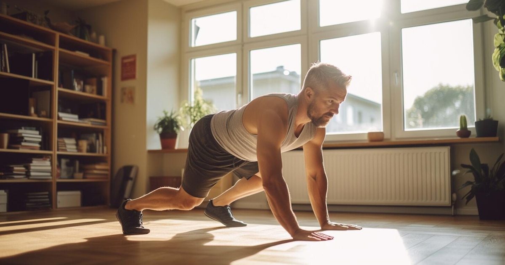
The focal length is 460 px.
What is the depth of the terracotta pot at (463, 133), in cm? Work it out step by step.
Endpoints: (456, 133), (471, 133)
Real size ≈ 12.8 cm
Size in the image = 471 - 456 = 15 px
Depth = focal length · real size / size in the image = 460 · 12.8 / 15 = 392.5 cm
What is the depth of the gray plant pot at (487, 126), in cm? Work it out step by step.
Endpoints: (474, 127), (497, 127)
Real size ≈ 19.1 cm
Size in the image = 497 - 474 = 23 px
Depth = focal length · real size / size in the image = 460 · 19.1 / 23 = 382.0 cm
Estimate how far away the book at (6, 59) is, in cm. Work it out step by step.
Endpoints: (5, 43), (5, 72)
Real size ≈ 27.7 cm
Size in the image = 72 - 43 = 29 px
Depth = focal length · real size / size in the image = 460 · 27.7 / 29 = 439.4 cm
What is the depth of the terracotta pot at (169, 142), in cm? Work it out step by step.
Endpoints: (160, 141), (176, 141)
Real size ≈ 18.7 cm
Size in the image = 176 - 160 = 16 px
Depth = focal length · real size / size in the image = 460 · 18.7 / 16 = 537.6 cm
